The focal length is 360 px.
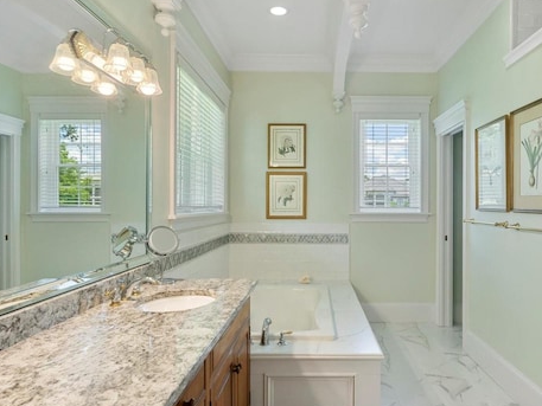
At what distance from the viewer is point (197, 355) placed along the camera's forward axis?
985 millimetres

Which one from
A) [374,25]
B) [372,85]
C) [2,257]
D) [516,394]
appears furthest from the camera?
[372,85]

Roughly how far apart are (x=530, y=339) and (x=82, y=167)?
8.16 ft

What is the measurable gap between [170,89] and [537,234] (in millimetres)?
2328

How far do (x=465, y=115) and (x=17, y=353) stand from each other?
3.16m

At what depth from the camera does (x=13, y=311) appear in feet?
3.71

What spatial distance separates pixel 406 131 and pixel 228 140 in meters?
1.83

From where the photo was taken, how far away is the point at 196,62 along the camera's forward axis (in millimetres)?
2716

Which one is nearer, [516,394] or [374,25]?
[516,394]

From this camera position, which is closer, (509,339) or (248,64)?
(509,339)

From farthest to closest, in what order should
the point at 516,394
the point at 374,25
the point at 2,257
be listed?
the point at 374,25
the point at 516,394
the point at 2,257

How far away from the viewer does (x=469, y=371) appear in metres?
2.50

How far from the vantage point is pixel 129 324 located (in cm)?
126

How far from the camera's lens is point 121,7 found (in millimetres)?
1792

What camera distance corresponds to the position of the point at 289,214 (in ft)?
12.1

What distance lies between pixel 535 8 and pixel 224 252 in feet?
10.2

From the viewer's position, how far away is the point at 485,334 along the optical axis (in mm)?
2520

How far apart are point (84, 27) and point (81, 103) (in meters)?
0.31

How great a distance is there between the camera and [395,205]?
361 centimetres

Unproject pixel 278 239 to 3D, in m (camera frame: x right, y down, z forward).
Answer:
(0.09, 0.38, 3.71)

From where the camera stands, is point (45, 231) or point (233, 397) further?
point (233, 397)

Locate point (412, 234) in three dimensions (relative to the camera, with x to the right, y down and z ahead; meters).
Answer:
(1.47, 0.33, 3.56)

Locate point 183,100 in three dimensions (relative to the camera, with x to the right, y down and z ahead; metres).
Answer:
(-0.58, -0.70, 2.57)
